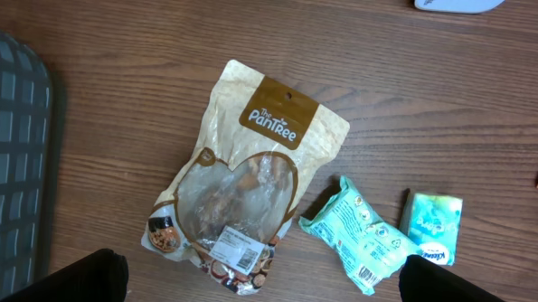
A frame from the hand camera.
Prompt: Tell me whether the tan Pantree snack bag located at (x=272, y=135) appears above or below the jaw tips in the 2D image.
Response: above

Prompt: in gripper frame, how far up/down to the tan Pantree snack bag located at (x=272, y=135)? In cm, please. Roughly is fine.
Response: 4 cm down

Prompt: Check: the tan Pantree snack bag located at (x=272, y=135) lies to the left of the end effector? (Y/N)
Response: N

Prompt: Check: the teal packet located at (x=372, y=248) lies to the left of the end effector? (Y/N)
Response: N

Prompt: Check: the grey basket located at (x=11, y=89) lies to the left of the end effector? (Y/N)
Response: Y

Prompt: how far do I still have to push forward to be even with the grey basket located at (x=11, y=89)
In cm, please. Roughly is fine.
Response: 18 cm

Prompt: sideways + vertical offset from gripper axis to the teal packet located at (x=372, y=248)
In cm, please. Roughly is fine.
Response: 12 cm right, then 15 cm down

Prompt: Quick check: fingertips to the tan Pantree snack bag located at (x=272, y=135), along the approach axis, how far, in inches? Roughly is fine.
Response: 9 in

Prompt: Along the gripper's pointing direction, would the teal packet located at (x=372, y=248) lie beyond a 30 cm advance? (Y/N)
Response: N

